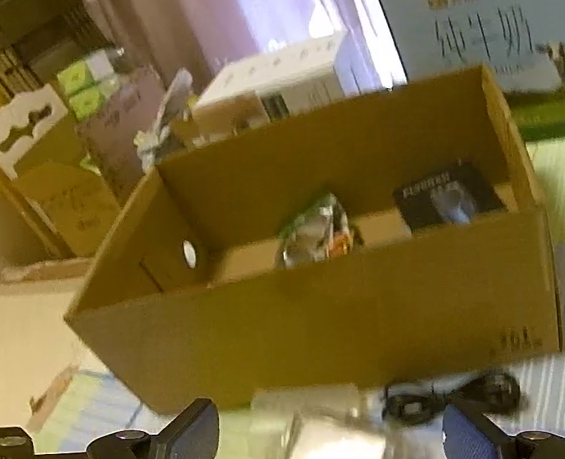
depth check: pixel [561, 427] beyond pixel [378, 69]?
Answer:
no
Pixel [198, 326] vs pixel [171, 126], which is nearer the lens?
Answer:
pixel [198, 326]
Distance, pixel [266, 452] to pixel [62, 153]? No need to be exact.
Answer:
4 feet
Say whether pixel [266, 452] sits closer to the lens than pixel [23, 332] does.
Answer:
yes
Estimate depth: pixel [62, 153]. No need to be exact.
Answer:
4 feet
